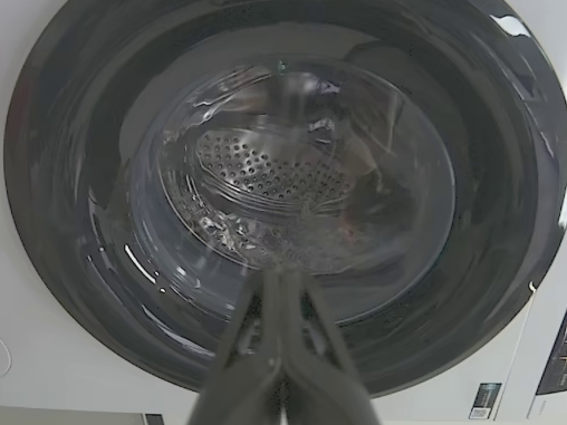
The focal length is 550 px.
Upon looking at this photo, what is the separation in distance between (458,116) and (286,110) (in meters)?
0.157

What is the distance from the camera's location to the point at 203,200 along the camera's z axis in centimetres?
57.9

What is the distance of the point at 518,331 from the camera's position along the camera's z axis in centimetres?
60.7

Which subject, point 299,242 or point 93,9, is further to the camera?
point 299,242

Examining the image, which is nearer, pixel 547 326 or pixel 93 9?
pixel 93 9

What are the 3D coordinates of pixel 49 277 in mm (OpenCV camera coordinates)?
(-239, 66, 554)

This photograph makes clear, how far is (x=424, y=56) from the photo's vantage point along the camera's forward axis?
1.445 feet

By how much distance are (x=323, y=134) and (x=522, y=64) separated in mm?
187

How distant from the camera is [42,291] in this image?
601 millimetres

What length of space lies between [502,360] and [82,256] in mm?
487

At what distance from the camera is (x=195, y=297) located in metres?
0.609

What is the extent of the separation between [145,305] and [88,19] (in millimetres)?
297

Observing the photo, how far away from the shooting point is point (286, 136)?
541 mm

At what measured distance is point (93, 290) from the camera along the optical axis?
56.7cm

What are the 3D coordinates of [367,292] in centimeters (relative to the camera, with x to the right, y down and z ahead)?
(9.2, 8.9, 59.8)

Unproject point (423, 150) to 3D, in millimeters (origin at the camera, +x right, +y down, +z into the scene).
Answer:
(129, -58, 507)

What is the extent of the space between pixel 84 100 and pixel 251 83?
146 mm

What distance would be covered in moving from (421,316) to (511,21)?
0.983ft

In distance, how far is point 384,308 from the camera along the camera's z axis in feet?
1.934

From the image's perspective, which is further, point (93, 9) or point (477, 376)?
point (477, 376)

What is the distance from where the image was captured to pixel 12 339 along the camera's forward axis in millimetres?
644
